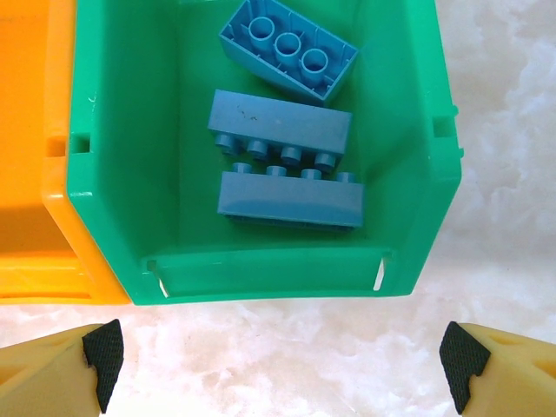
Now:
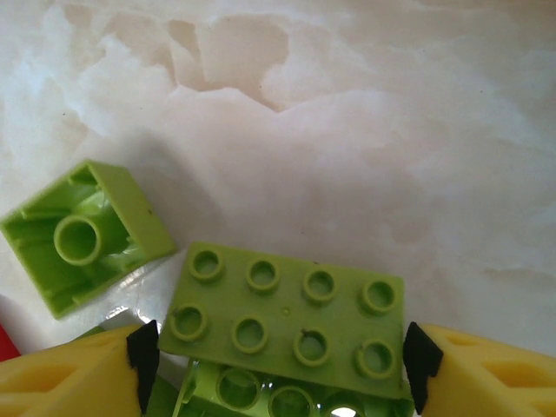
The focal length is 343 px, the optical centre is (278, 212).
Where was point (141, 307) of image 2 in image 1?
out of view
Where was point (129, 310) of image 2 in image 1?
out of view
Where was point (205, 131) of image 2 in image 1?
out of view
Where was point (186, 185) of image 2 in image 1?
out of view
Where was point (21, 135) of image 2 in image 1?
out of view
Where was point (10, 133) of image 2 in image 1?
out of view
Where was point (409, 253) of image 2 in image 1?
out of view
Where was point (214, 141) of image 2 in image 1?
out of view
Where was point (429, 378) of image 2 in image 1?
on the gripper
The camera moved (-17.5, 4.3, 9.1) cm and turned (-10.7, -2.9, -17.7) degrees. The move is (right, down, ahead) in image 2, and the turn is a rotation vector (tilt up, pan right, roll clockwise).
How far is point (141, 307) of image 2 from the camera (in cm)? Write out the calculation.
Same point in image 1: out of view, so can't triangulate
Estimated depth ≈ 11.3 cm
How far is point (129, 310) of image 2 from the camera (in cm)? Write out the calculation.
Same point in image 1: out of view, so can't triangulate
Estimated depth ≈ 11.4 cm
